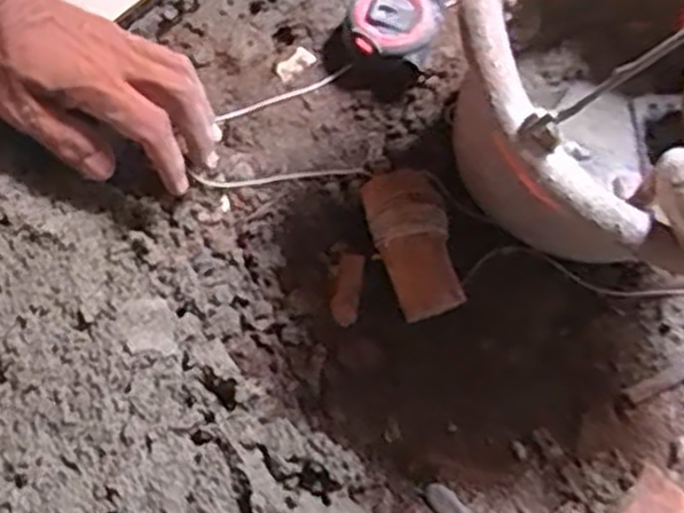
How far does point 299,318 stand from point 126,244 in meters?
0.117

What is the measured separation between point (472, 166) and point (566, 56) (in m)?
0.090

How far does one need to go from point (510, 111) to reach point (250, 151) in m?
0.206

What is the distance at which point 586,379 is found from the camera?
570 millimetres

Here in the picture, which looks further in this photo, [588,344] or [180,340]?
[588,344]

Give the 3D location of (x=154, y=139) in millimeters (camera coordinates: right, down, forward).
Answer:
(-109, -68, 481)

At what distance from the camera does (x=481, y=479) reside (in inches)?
21.12

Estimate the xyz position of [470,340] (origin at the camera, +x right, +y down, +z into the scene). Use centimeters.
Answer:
(7.3, 5.0, 56.0)

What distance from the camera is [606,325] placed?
58.6 cm

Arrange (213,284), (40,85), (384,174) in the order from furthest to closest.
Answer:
(384,174) → (213,284) → (40,85)

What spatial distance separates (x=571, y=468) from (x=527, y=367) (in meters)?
0.062

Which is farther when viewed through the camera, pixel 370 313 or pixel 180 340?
pixel 370 313

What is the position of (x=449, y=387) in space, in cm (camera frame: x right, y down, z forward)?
(5.9, 7.8, 54.7)

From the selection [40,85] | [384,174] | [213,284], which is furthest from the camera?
[384,174]

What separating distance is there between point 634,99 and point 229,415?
324 millimetres

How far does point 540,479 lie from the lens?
1.800 feet

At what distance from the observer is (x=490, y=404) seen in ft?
1.813

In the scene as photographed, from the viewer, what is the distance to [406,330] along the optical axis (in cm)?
55.1

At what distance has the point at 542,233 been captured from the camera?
583mm

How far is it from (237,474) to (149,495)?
5.0cm

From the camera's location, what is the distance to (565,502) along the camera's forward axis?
546mm

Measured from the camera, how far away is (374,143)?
1.956ft

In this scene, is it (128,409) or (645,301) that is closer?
(128,409)
